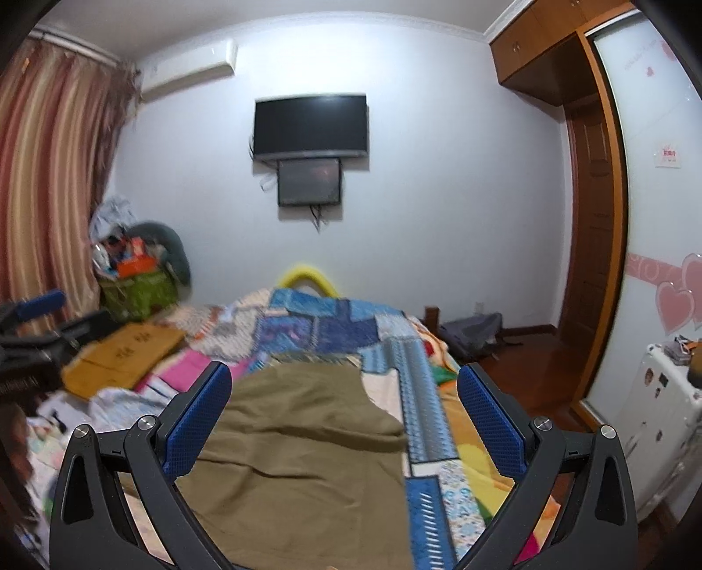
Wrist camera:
Depth to pixel <163, 116>, please.
roughly 1477 mm
is the quilt at <420, 421> more distant from the lens than the pants at <303, 447>
yes
Which is the more distant of pixel <269, 268> and pixel <192, 480>?
pixel <269, 268>
Camera-to-pixel <325, 344> range?
roughly 830 mm
